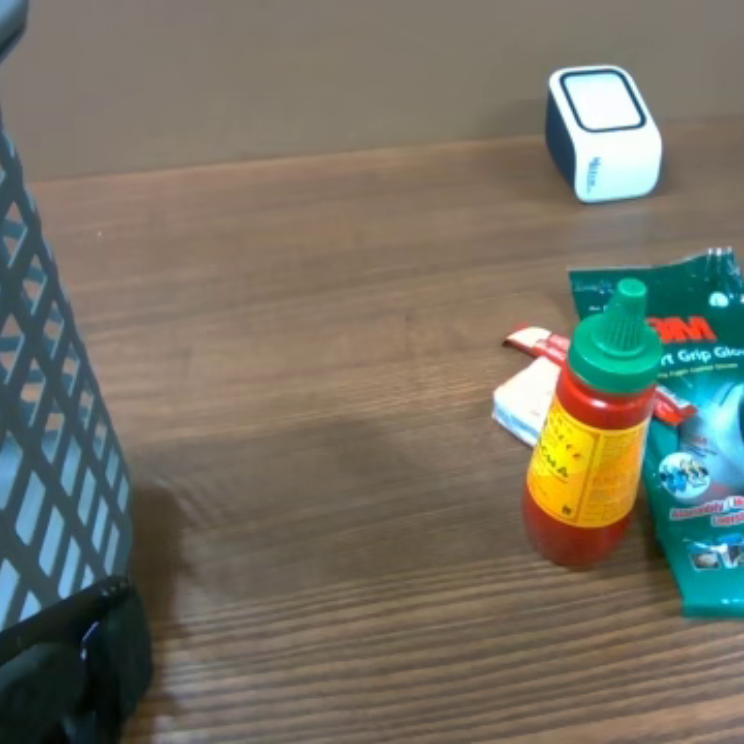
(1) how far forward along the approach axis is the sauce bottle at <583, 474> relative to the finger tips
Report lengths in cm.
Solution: ~20.1 centimeters
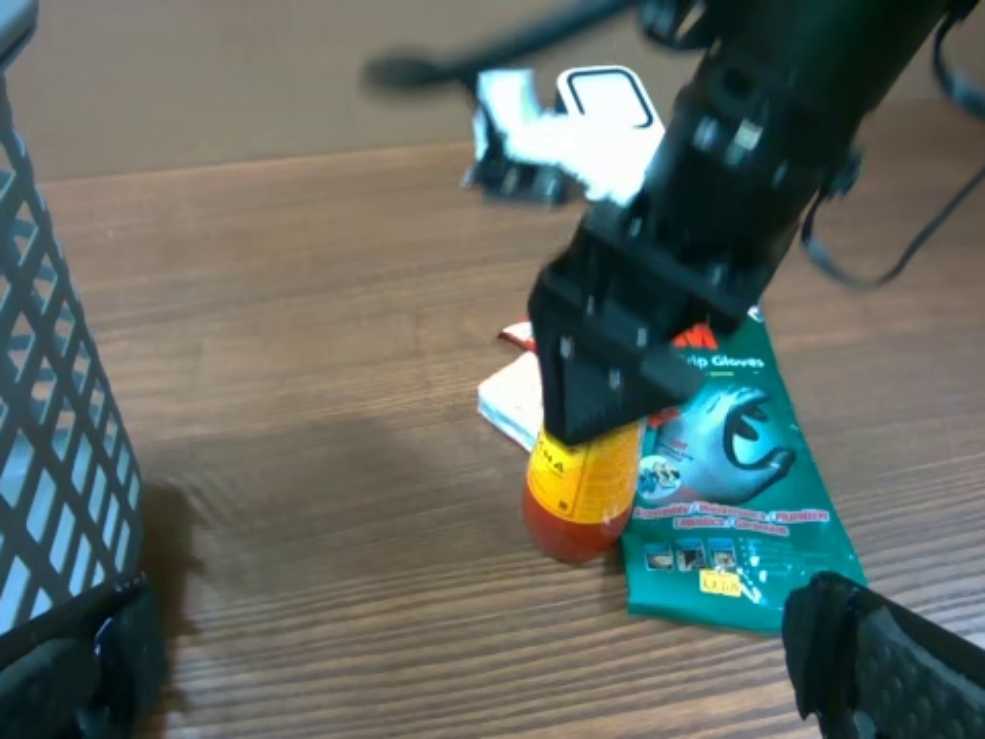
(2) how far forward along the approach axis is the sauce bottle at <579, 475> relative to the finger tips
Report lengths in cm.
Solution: ~20.2 centimeters
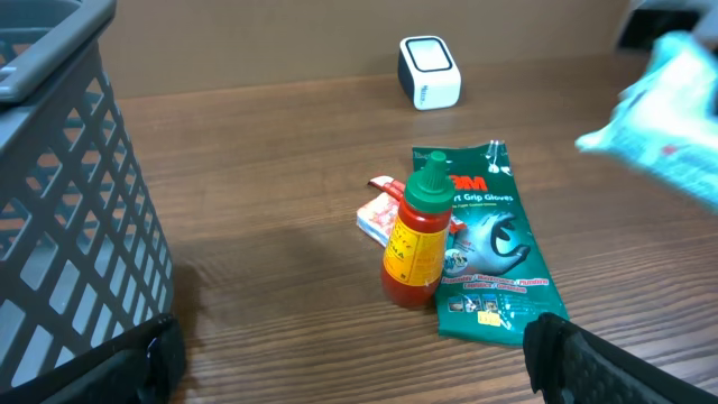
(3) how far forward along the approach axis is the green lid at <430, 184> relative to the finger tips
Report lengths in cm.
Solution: ~19.4 centimeters
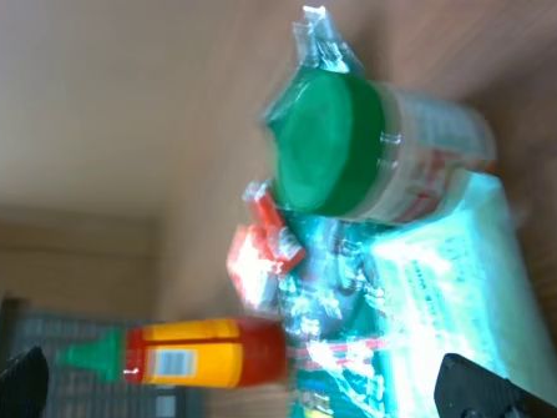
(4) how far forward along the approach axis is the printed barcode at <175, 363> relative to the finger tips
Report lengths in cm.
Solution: ~17.0 centimeters
